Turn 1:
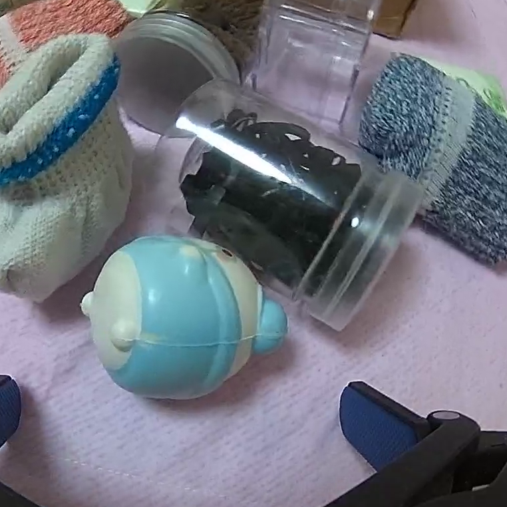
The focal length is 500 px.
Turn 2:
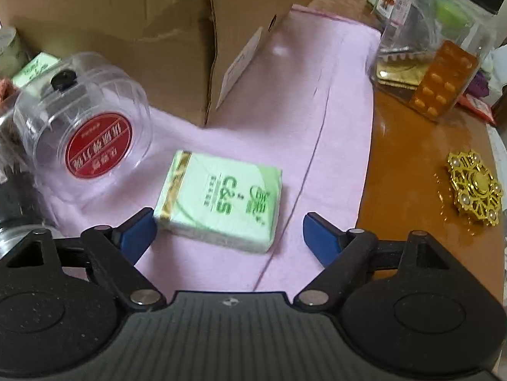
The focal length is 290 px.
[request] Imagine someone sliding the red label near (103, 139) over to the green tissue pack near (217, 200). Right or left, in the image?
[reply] Right
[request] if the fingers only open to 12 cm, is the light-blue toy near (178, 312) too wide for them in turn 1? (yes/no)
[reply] No
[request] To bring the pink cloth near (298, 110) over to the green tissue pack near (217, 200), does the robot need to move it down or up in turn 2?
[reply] Down
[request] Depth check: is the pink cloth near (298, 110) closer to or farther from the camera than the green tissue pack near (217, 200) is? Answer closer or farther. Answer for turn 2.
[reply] Farther
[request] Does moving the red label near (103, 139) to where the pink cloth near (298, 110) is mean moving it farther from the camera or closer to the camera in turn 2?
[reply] Farther
